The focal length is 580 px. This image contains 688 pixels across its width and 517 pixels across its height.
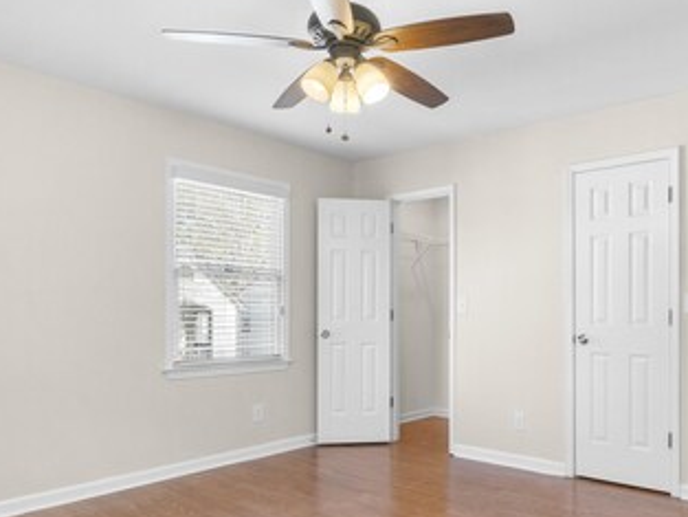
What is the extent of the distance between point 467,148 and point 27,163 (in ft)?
9.54

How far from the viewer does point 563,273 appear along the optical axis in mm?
3854

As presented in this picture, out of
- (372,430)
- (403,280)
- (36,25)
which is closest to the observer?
(36,25)

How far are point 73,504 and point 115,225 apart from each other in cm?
171

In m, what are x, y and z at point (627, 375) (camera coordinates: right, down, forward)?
(1.84, 0.75, 3.49)

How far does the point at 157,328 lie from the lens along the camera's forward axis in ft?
13.5

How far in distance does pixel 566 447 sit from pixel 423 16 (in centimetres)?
281

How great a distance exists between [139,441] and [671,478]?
340cm

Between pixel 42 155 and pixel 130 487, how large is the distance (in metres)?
2.07

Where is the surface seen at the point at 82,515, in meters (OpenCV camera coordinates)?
(-1.43, 1.45, 3.35)

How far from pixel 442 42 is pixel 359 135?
2401mm

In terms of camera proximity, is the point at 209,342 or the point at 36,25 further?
the point at 209,342

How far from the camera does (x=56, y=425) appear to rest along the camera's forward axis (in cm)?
363

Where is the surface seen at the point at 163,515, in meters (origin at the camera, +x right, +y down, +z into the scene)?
(-0.98, 1.45, 3.29)

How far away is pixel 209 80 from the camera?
3.77m

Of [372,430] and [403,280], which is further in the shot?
[403,280]

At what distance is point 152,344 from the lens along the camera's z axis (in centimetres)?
410

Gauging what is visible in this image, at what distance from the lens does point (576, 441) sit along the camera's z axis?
3.70m

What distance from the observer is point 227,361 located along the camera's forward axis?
4481 millimetres

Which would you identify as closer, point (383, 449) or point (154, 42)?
point (154, 42)

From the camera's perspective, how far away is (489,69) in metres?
3.34

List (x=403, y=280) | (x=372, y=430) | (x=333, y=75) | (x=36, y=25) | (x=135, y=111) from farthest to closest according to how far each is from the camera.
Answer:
(x=403, y=280), (x=372, y=430), (x=135, y=111), (x=36, y=25), (x=333, y=75)

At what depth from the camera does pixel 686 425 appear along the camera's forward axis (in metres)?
3.17
